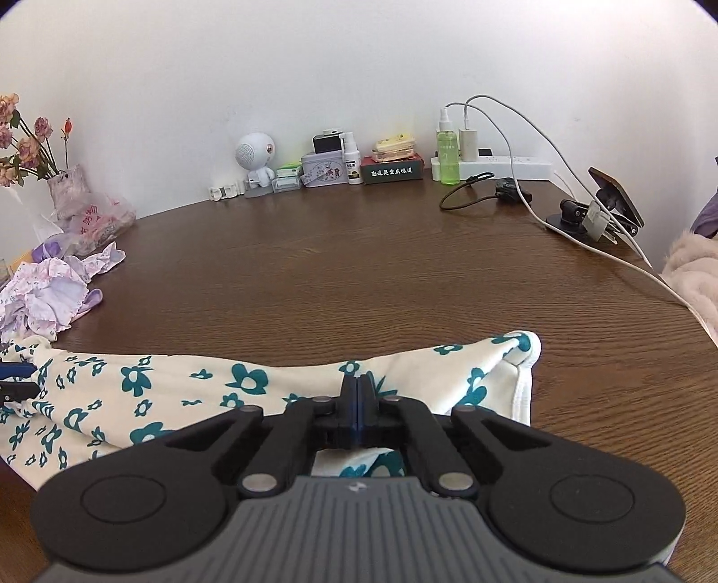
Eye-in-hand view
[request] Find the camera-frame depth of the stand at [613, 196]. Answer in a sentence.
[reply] The range from the camera to the stand at [613, 196] is 288 millimetres.
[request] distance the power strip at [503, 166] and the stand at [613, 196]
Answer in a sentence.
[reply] The power strip at [503, 166] and the stand at [613, 196] sit about 235 millimetres from each other.
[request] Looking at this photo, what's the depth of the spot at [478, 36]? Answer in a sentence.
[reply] Along the camera's viewing axis, the spot at [478, 36] is 456 millimetres out.
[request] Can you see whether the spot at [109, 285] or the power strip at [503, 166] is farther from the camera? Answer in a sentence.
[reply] When the spot at [109, 285] and the power strip at [503, 166] are compared by camera distance, the farther is the power strip at [503, 166].
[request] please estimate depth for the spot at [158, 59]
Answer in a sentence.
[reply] In camera coordinates, the spot at [158, 59] has a depth of 535 millimetres.
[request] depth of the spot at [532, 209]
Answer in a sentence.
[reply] The spot at [532, 209] has a depth from the camera of 381 millimetres.
